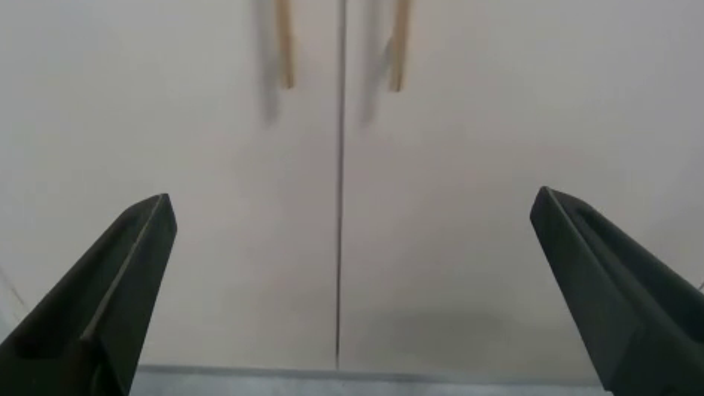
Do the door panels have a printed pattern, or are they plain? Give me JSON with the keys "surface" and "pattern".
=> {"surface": "door panels", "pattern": "plain"}
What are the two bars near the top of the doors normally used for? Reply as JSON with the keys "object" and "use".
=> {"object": "door handles", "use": "pulling the doors open and pushing them shut"}
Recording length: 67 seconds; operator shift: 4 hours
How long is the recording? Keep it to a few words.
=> 67 seconds
what depth is the point at x=548, y=340 at
Answer in cm.
=> 61.0 centimeters.
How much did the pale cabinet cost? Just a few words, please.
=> Can't tell from the photo.
